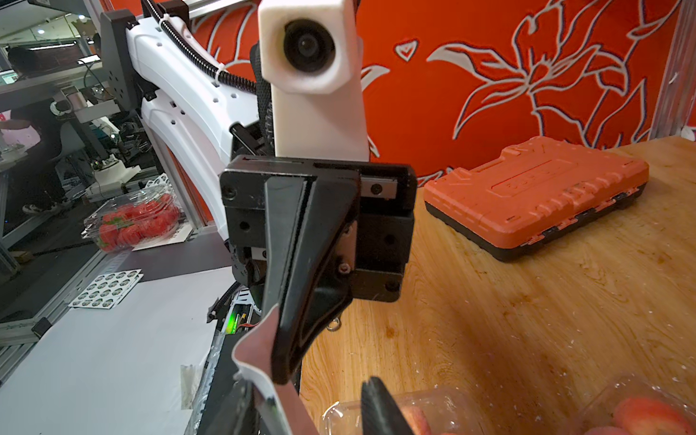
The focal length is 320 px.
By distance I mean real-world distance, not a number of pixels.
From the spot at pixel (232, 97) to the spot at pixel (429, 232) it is thirty-nine centimetres.
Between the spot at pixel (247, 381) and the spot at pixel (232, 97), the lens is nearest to the spot at pixel (247, 381).
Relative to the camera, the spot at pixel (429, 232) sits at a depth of fifty-eight centimetres.
